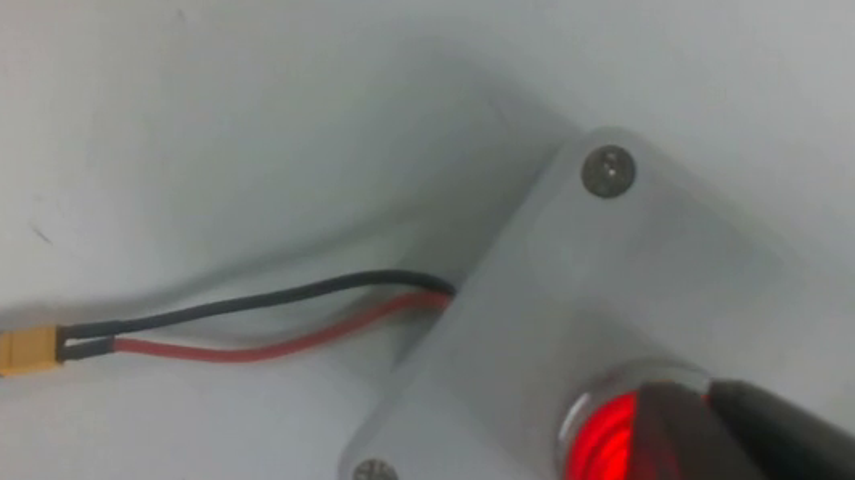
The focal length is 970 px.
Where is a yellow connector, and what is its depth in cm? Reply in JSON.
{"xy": [29, 350], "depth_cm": 22.4}
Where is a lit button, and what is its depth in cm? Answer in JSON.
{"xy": [601, 464], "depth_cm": 12.7}
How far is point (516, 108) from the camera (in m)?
0.20
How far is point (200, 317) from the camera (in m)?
0.22
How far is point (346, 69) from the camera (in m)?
0.21
